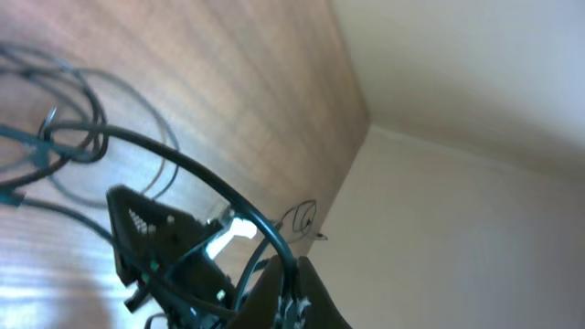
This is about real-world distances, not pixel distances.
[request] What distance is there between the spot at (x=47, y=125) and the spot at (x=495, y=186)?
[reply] 98.7 cm
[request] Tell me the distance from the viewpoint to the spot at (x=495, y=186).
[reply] 83.3 cm
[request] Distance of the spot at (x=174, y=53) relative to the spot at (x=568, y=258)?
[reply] 97.1 cm
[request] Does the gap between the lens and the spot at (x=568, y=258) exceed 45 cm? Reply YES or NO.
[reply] YES
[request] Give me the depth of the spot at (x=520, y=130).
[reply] 69.0 cm
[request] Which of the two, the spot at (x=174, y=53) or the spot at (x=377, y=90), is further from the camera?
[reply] The spot at (x=377, y=90)
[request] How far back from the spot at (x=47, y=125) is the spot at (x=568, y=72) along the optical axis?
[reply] 20.5 cm
